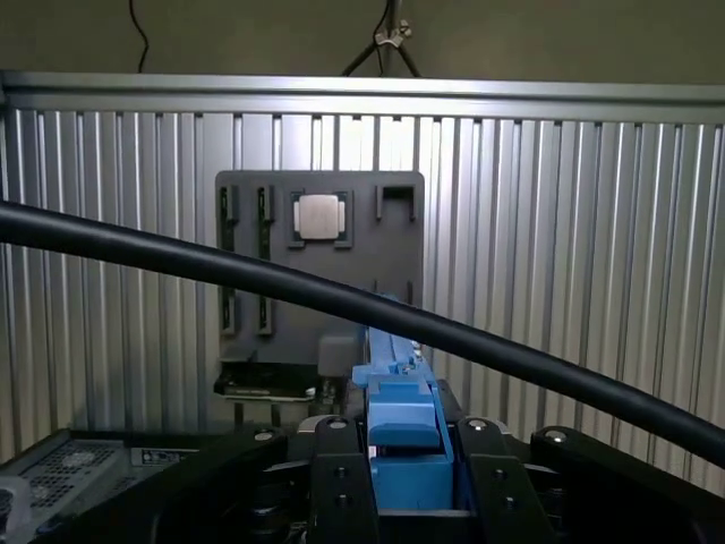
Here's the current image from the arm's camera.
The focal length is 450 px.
closer to viewer the spot at pixel <100, 498> vs the spot at pixel <659, 204>: The spot at pixel <100, 498>
real distance the chip near <320, 214> to the spot at pixel <629, 209>: 31.3 cm
viewer distance to the chip near <320, 214>: 42.9 cm
the spot at pixel <629, 209> depth from viewpoint: 45.0 cm
